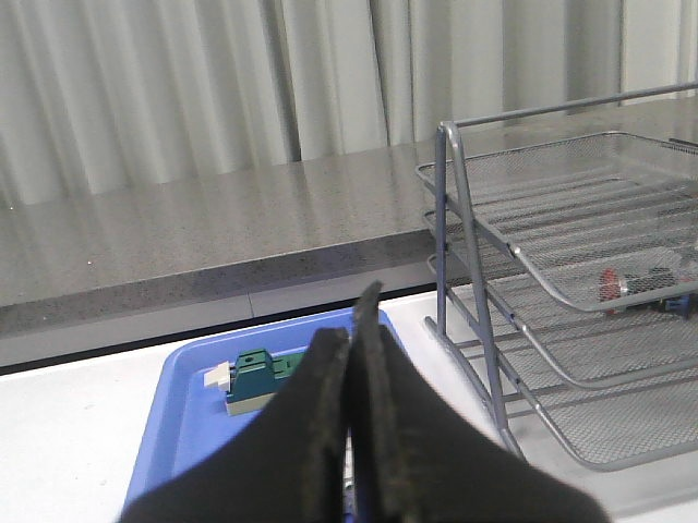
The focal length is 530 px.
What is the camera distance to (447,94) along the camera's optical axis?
4.077 ft

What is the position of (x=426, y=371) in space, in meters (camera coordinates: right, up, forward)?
(0.083, -0.145, 0.579)

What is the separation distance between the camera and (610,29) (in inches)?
47.55

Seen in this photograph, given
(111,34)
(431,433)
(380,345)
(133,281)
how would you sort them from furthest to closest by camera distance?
(111,34)
(133,281)
(380,345)
(431,433)

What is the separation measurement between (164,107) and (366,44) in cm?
45.1

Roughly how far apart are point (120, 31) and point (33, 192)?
39.7 centimetres

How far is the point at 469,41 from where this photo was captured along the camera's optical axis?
118.9 cm

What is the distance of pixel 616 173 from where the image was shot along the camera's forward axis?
61.4cm

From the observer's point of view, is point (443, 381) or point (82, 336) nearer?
point (443, 381)

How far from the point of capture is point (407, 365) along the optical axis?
3.86 inches

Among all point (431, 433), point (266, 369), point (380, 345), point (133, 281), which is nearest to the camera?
point (431, 433)

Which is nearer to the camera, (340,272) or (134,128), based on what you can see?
(340,272)

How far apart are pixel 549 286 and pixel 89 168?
1062mm

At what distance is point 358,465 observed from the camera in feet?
0.32

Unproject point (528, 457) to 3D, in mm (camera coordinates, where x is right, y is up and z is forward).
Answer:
(149, -184, 451)

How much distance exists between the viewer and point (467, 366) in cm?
54.3

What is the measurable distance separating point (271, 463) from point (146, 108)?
45.78 inches

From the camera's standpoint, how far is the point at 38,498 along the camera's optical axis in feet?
1.57

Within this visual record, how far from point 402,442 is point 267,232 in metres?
0.73

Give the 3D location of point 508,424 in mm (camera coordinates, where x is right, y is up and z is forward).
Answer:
(144, -169, 486)

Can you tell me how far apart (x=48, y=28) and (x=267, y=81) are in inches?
16.94

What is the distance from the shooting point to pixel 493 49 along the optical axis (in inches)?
46.68

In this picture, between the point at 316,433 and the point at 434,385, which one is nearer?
the point at 316,433
